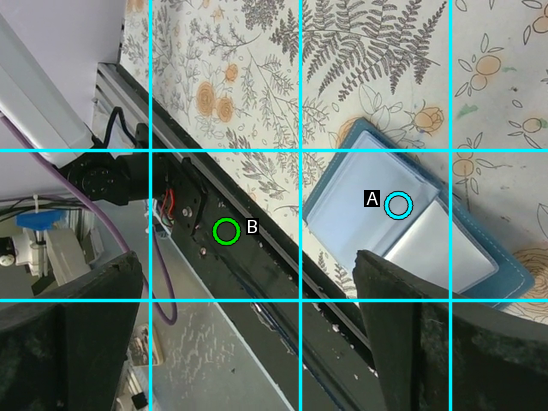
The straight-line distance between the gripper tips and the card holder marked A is 15.0 cm.
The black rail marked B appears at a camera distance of 43.7 cm.
